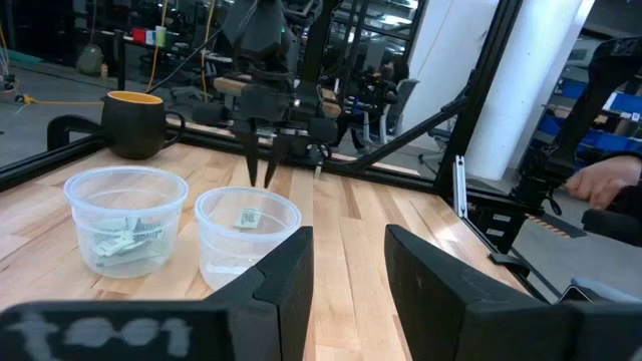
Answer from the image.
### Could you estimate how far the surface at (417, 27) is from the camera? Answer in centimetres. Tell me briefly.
In this image, the depth of the surface at (417, 27) is roughly 311.4cm.

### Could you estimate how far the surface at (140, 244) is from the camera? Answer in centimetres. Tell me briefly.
In this image, the depth of the surface at (140, 244) is roughly 29.9cm.

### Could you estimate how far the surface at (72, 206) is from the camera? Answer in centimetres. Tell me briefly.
In this image, the depth of the surface at (72, 206) is roughly 27.4cm.

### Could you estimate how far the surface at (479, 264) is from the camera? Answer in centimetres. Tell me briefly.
In this image, the depth of the surface at (479, 264) is roughly 50.3cm.

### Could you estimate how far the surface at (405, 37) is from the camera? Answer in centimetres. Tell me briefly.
In this image, the depth of the surface at (405, 37) is roughly 326.7cm.

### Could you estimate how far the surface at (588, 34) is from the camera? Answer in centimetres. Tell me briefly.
In this image, the depth of the surface at (588, 34) is roughly 355.5cm.

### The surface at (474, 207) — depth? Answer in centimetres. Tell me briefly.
The surface at (474, 207) sits 76.6cm from the camera.

